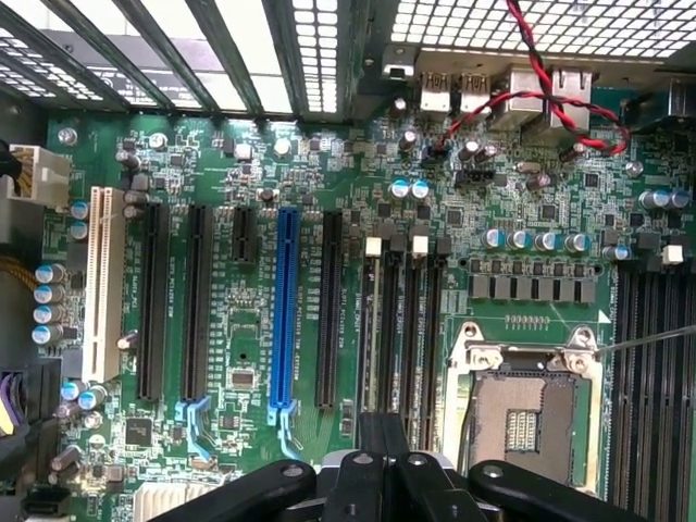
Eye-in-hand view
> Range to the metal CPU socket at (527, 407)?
20.5 centimetres
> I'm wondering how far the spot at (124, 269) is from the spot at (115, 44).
9.9 centimetres
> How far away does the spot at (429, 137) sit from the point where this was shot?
20.4 centimetres
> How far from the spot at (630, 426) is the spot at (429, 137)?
17.2 centimetres
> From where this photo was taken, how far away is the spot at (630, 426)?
20.8 centimetres
